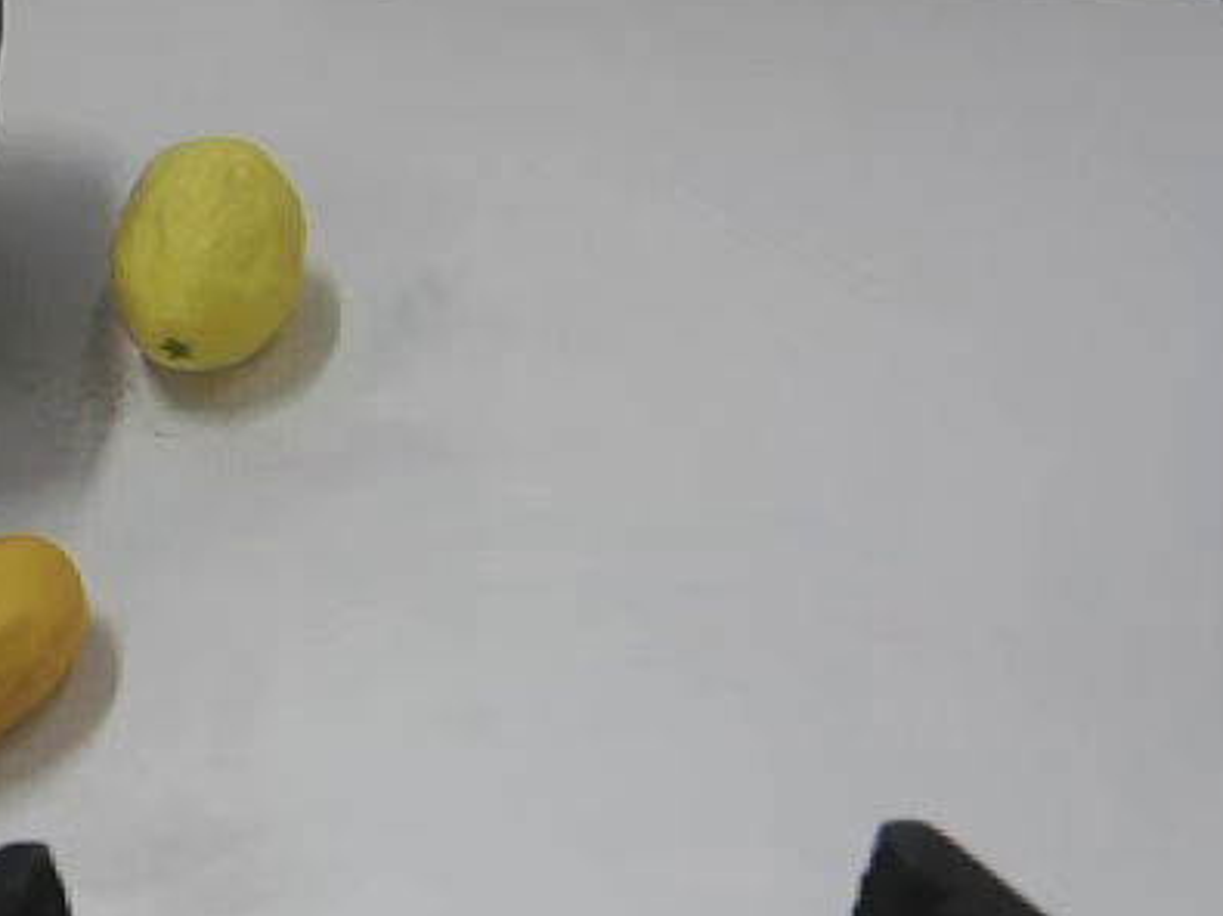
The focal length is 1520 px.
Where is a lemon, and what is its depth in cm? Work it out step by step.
Location: (205, 252)
Edge pixels: (210, 137), (210, 372)
Size in pixels = 372 - 137 = 235 px
Actual size ≈ 7.4 cm
Distance = focal length × actual size / size in pixels = 1520 × 7.4 / 235 = 47.9 cm
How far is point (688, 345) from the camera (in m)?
0.508
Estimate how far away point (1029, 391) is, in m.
0.489
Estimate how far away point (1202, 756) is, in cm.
40.1
